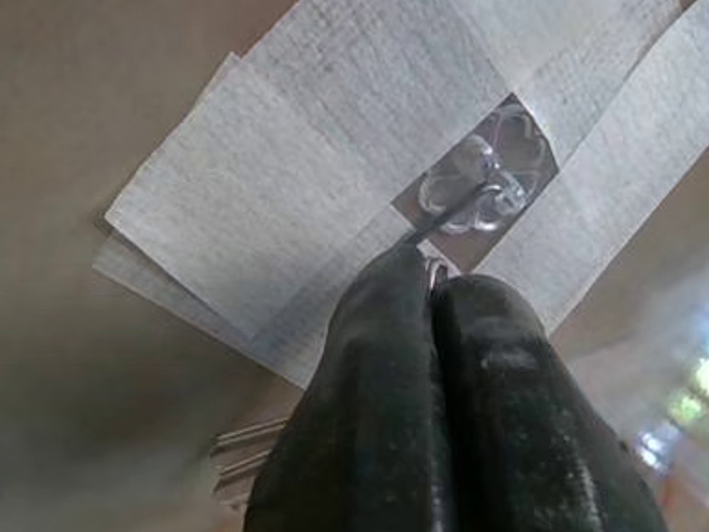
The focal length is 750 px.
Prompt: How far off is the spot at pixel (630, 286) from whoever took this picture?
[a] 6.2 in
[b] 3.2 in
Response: [a]

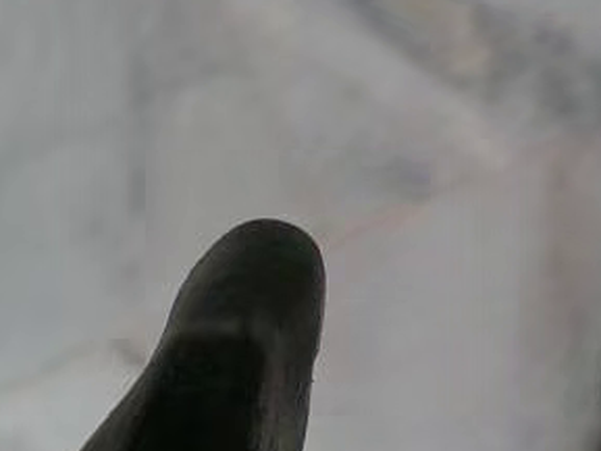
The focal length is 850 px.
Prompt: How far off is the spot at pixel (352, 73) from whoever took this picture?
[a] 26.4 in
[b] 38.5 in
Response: [a]

